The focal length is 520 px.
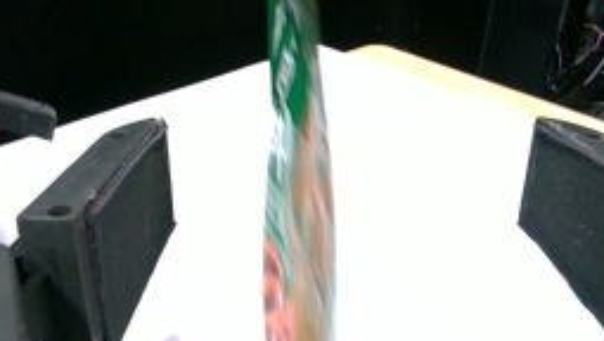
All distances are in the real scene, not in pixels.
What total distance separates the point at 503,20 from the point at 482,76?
18.0 cm

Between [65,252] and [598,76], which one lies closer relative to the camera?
[65,252]

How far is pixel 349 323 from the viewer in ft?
0.965

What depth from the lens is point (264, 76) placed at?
0.586 metres

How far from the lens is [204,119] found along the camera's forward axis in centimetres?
50.6

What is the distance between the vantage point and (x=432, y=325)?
289 mm

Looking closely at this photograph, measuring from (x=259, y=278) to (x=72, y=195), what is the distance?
10.20 inches

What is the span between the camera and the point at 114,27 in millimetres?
1090

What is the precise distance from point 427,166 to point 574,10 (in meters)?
1.593

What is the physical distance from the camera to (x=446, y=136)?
458mm

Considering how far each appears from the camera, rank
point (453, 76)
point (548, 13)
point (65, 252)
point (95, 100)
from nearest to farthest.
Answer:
point (65, 252), point (453, 76), point (95, 100), point (548, 13)

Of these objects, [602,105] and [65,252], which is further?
[602,105]

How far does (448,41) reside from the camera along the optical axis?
1545 millimetres

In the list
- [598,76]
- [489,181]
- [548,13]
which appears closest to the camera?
[489,181]

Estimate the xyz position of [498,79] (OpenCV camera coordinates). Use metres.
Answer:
(0.606, -0.282, 1.565)

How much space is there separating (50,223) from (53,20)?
109.6 cm

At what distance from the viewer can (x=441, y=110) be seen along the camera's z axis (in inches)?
19.57

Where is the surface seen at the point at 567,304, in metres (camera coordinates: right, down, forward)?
(0.151, 0.076, 0.298)

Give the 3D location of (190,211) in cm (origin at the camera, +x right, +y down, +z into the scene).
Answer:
(-8.3, 3.0, 38.7)

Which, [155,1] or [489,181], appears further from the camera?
[155,1]

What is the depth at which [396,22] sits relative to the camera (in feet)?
4.962

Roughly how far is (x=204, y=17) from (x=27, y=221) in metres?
1.211

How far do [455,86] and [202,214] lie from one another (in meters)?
0.349
